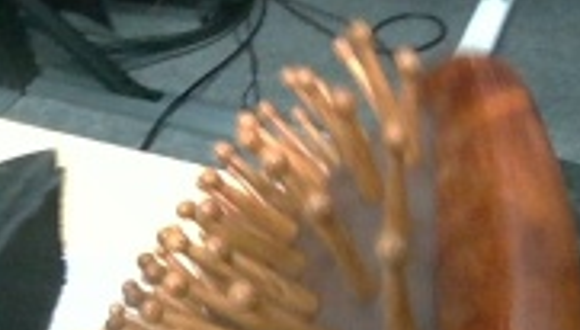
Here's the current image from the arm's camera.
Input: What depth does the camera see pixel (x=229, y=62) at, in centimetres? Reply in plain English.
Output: Along the camera's viewing axis, pixel (x=229, y=62) is 156.2 centimetres out.
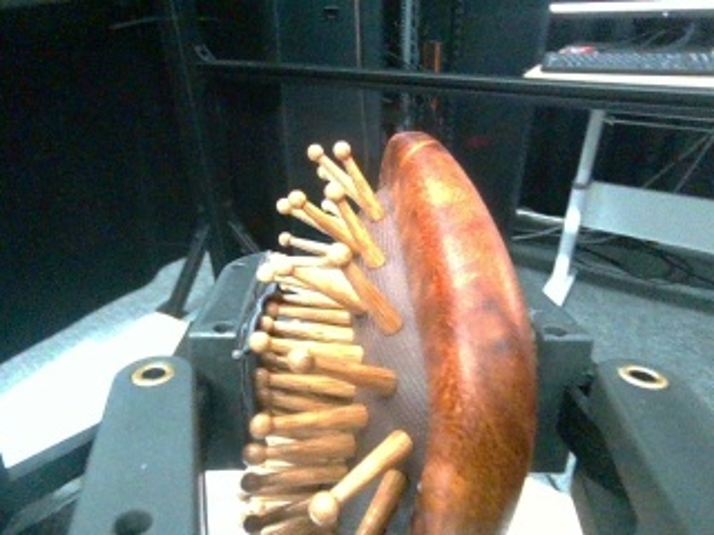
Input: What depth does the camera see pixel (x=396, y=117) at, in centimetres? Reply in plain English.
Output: Along the camera's viewing axis, pixel (x=396, y=117) is 184.9 centimetres out.
